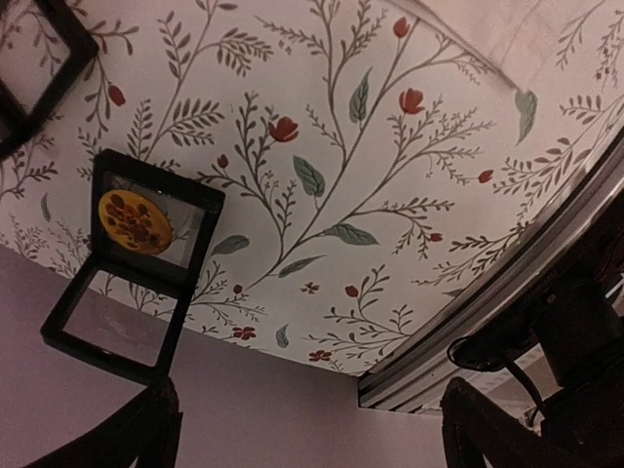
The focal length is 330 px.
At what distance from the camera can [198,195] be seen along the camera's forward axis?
0.151 m

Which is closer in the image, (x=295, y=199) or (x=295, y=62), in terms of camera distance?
(x=295, y=62)

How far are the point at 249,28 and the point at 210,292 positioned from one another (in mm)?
157

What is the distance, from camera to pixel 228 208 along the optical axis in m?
0.165

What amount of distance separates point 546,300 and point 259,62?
231 mm

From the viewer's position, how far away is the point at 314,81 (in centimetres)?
12.6

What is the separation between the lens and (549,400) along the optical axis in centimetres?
16.3

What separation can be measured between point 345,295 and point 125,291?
151 millimetres

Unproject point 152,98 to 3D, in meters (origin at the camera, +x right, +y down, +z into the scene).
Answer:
(-0.069, -0.057, 0.128)

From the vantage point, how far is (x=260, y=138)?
0.142 m

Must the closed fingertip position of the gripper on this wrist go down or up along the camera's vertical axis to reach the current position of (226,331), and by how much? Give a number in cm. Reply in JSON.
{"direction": "down", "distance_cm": 2.3}

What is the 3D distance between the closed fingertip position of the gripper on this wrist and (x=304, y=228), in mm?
95

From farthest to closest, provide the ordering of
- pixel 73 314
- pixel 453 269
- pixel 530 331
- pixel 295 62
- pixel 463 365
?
1. pixel 463 365
2. pixel 530 331
3. pixel 453 269
4. pixel 73 314
5. pixel 295 62

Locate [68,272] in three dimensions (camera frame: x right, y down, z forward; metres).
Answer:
(-0.177, 0.032, 0.199)

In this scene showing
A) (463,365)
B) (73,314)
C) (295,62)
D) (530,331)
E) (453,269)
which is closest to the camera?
(295,62)

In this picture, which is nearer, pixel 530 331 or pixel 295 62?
pixel 295 62

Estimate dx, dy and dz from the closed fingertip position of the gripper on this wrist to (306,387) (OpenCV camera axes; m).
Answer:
(-0.003, 0.102, 0.207)

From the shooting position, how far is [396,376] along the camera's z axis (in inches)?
11.20

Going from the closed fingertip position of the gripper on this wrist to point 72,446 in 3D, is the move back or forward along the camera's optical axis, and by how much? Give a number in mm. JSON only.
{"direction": "back", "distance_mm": 43}

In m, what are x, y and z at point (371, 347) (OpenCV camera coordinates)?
(0.048, 0.092, 0.242)

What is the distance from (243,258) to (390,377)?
7.87 inches

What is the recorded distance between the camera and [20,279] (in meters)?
0.207

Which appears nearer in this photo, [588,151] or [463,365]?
[588,151]

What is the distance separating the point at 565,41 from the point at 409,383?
11.76 inches

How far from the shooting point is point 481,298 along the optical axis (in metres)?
0.224

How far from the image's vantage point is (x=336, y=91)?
0.420 ft

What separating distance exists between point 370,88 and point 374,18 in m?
0.030
